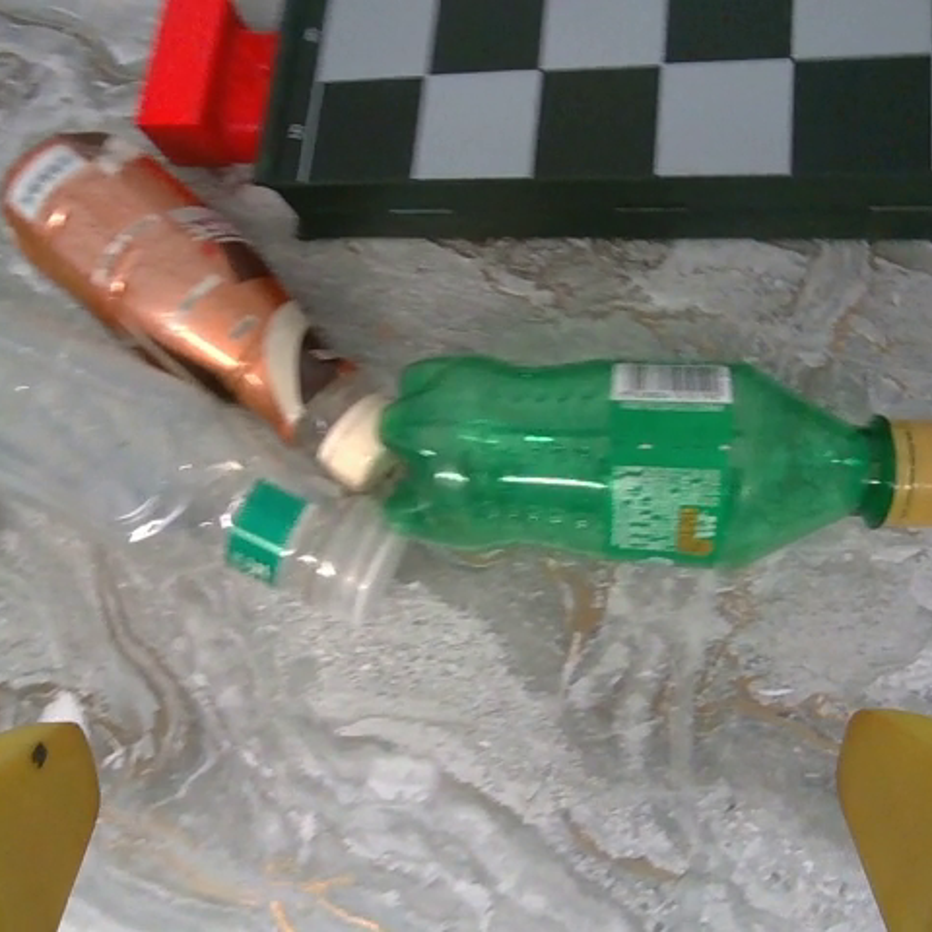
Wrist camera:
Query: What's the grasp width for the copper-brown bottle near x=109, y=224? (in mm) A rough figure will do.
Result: 49 mm.
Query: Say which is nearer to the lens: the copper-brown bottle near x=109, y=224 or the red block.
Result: The copper-brown bottle.
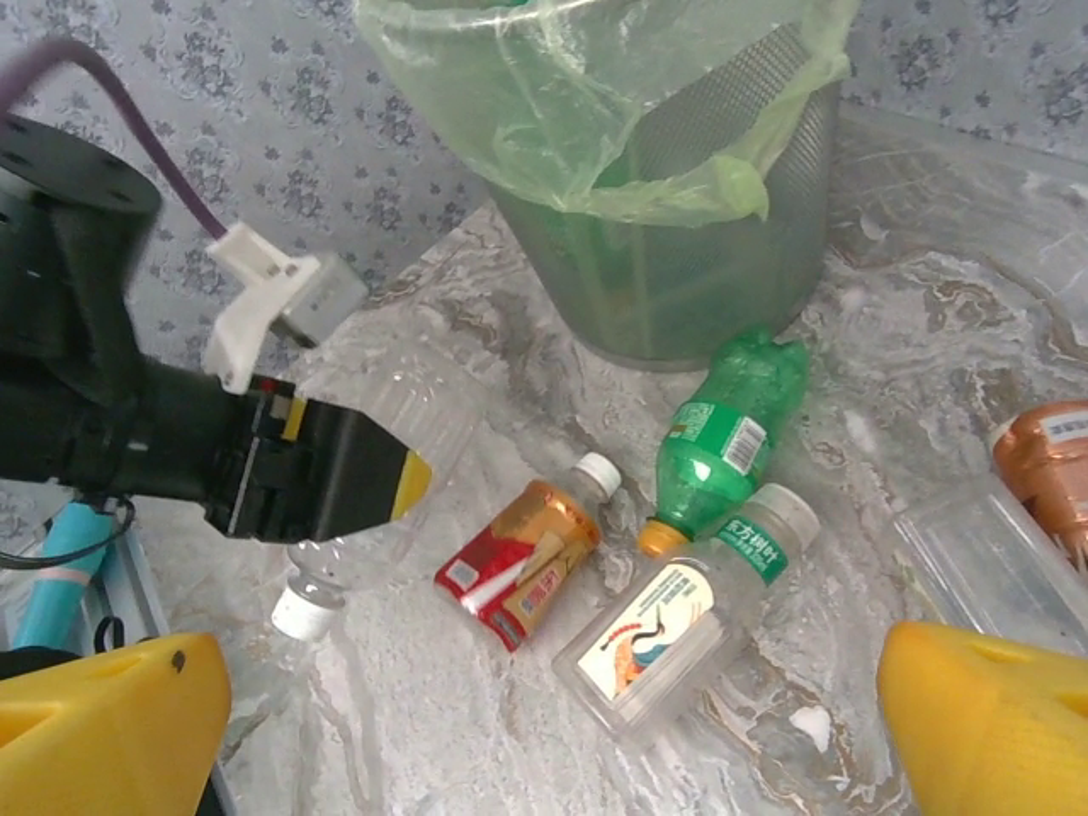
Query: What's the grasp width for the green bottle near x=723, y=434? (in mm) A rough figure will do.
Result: 60 mm.
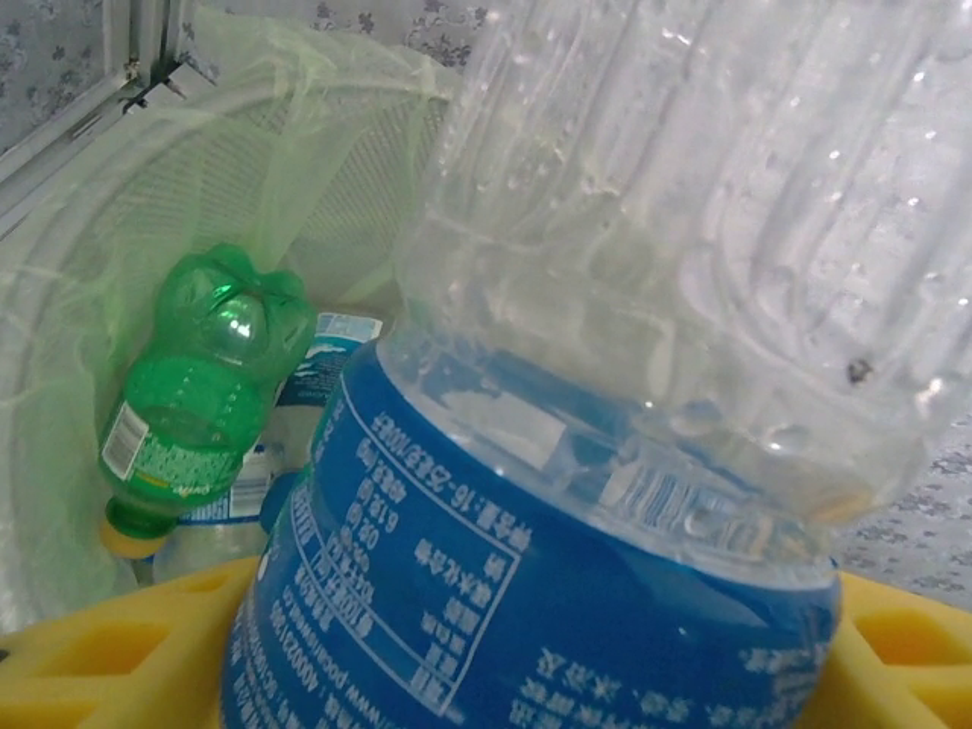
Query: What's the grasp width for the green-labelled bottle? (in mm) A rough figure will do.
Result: 58 mm.
